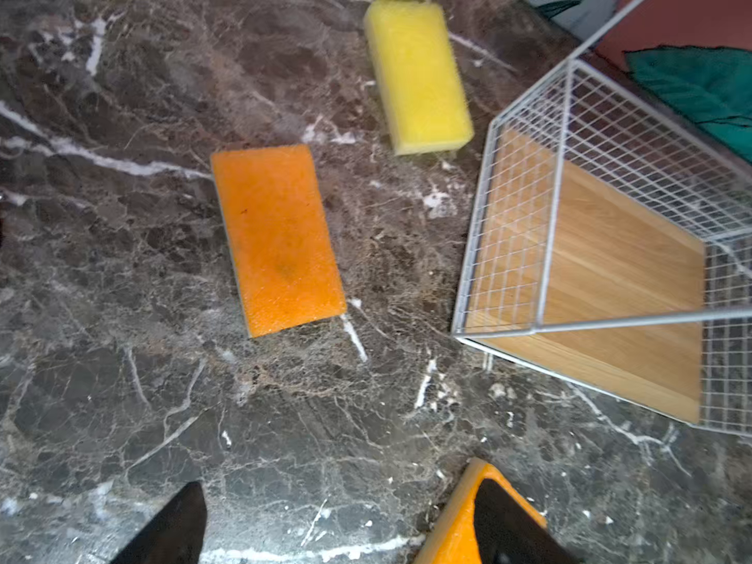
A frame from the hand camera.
Along the gripper's forward direction, how far do the fingertips have left to the yellow sponge at x=425, y=102 (m)? Answer in a sentence.
=> Depth-wise, along the approach, the yellow sponge at x=425, y=102 lies in front of the fingers by 0.261 m.
wrist cam: the yellow sponge at x=425, y=102 above or below the jaws' center line, how far
In m, please. Answer in a sentence.
=> Aligning the fingers with the yellow sponge at x=425, y=102, as seen in the wrist camera, takes a vertical move of 0.095 m up.
how far is the orange sponge at x=290, y=287 in front of gripper along the direction its pointing
In m, please. Answer in a sentence.
=> Looking down the gripper's axis, the fingertips are behind the orange sponge at x=290, y=287 by 0.149 m.
